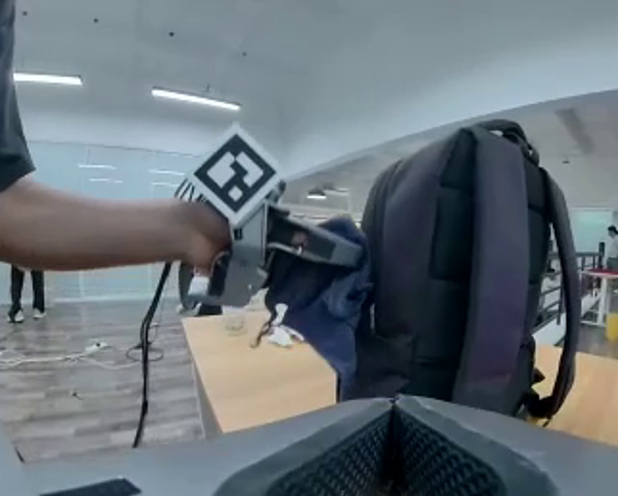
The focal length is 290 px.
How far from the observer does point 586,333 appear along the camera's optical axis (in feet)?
7.518

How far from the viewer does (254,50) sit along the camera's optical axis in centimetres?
383.5

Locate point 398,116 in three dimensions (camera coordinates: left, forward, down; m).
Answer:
(-0.932, 2.981, -1.486)

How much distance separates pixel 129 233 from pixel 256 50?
4.555 m

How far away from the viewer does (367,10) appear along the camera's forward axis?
2.708m

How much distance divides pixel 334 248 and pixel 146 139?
5646 mm

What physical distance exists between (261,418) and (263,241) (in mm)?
320

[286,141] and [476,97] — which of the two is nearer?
[476,97]

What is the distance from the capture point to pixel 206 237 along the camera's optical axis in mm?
285

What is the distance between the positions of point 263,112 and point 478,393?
5.899 m

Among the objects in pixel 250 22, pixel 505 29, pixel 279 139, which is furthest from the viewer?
pixel 279 139

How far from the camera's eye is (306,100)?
473.7cm

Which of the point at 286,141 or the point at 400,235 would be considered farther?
the point at 286,141

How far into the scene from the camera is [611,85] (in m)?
1.116

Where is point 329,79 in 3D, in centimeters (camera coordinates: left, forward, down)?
(-19.7, 409.1, -252.3)

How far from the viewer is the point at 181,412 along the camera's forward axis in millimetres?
1699

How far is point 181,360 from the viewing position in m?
2.483

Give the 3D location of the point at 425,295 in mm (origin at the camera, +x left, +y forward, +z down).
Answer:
(-95, 227, 40)

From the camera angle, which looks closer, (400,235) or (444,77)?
(400,235)

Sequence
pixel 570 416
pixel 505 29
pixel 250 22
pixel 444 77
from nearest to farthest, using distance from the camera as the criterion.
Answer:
pixel 570 416 < pixel 505 29 < pixel 444 77 < pixel 250 22

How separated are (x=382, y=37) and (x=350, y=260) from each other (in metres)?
3.803

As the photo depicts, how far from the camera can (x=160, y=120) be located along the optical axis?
15.866 ft

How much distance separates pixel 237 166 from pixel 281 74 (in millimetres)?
4855
